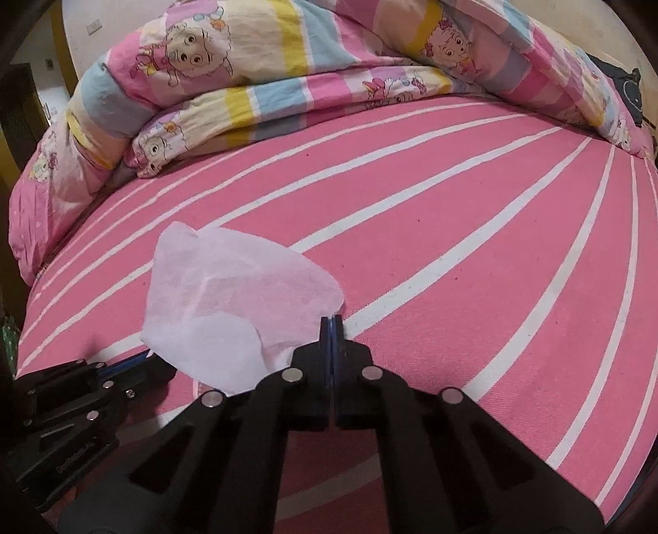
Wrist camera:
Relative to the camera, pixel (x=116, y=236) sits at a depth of 22.6 centimeters.
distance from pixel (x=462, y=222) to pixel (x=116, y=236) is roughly 35.8 centimeters
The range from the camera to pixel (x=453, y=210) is 16.8 centimeters.
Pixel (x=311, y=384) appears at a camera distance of 7.8 centimeters.
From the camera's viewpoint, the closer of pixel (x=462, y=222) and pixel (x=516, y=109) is pixel (x=462, y=222).
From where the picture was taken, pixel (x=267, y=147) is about 27.6 centimeters away.
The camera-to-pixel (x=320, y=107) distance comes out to 28.5 centimeters.
